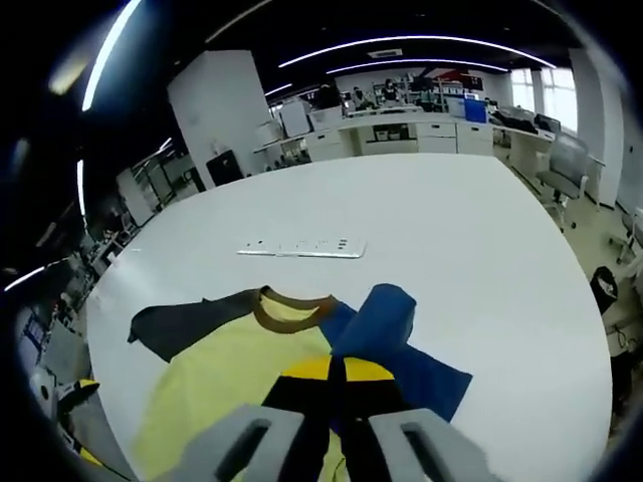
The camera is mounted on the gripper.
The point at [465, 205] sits 16 inches from the camera.
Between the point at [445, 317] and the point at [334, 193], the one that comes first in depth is the point at [445, 317].
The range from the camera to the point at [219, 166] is 85 inches.
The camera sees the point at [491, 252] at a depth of 11 inches.
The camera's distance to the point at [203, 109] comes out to 73 inches.
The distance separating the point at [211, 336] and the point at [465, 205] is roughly 22 inches.
